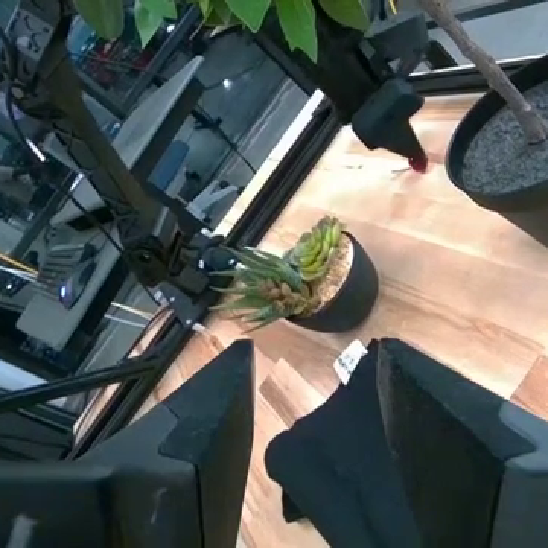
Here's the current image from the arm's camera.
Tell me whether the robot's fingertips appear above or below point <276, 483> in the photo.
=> Above.
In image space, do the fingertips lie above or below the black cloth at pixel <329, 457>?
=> Above.
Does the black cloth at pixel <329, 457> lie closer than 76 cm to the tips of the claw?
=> Yes.
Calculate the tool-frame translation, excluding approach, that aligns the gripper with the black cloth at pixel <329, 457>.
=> Right: 3.1 cm and down: 21.6 cm.
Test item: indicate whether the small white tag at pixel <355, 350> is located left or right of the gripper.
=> Right.
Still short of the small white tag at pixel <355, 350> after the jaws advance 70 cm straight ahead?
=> No.
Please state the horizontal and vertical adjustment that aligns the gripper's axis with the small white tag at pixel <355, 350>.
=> Right: 6.2 cm and down: 17.1 cm.
